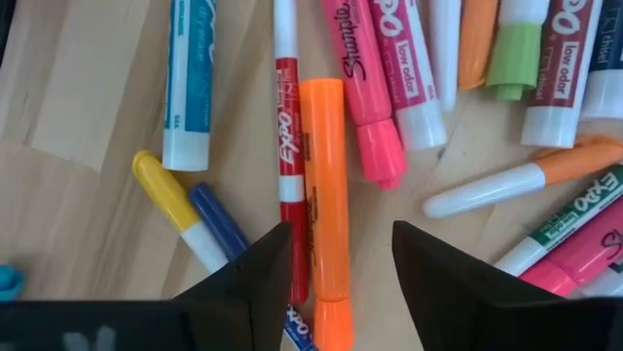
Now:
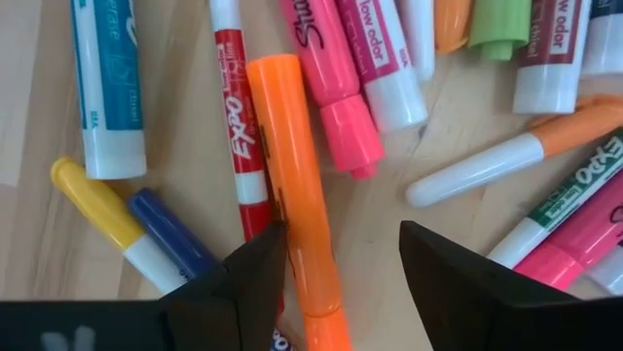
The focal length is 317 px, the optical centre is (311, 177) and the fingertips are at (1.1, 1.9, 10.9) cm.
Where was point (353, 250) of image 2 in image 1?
[372, 250]
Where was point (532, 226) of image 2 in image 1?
[533, 244]
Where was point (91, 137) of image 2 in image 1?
[170, 136]
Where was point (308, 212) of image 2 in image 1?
[334, 212]
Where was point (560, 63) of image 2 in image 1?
[562, 106]
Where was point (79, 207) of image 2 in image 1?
[149, 192]
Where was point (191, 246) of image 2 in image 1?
[235, 233]
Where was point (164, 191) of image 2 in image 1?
[218, 186]
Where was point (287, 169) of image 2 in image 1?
[322, 175]
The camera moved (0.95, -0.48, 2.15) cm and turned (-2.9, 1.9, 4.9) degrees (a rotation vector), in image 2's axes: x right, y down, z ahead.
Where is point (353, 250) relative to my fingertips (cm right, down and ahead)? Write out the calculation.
In image 1: (372, 250)
Lens distortion: small
With the camera's turn undone = (372, 250) rotated by (2.9, -1.9, -4.9) degrees = (366, 228)
Shift in y = 228 - 250 = -22 px
Pixels from centre = 228 - 177 = 51 px
Depth = (focal length * move down - pixels from centre * move ahead) / shift = (317 * (-0.48) - 51 * 2.15) / (-22) = (-152.16 - 109.65) / (-22) = -261.81 / (-22) = 11.9 cm
Right of the camera = (x - centre x) * depth / focal length = (353 - 311) * 11.9 / 317 = 1.6 cm
Down from the camera = (y - centre y) * depth / focal length = (250 - 177) * 11.9 / 317 = 2.7 cm
Offset = (right, down, depth) - fingertips = (1.6, 2.7, 11.9) - (1.1, 1.9, 10.9) = (0.5, 0.8, 1.0) cm
Between the fingers? maybe
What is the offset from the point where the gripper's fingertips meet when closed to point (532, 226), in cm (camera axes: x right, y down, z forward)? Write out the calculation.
In image 1: (533, 244)
Lens distortion: small
With the camera's turn undone = (533, 244) rotated by (2.9, -1.9, -4.9) degrees = (520, 208)
Shift in y = 208 - 226 = -18 px
Pixels from centre = 208 - 177 = 31 px
Depth = (focal length * move down - pixels from centre * move ahead) / shift = (317 * (-0.48) - 31 * 2.15) / (-18) = (-152.16 - 66.65) / (-18) = -218.81 / (-18) = 12.2 cm
Right of the camera: about 8.7 cm
Down from the camera: about 1.9 cm
Offset = (right, down, depth) - fingertips = (8.7, 1.9, 12.2) - (1.1, 1.9, 10.9) = (7.6, 0.0, 1.3) cm
Between the fingers? no
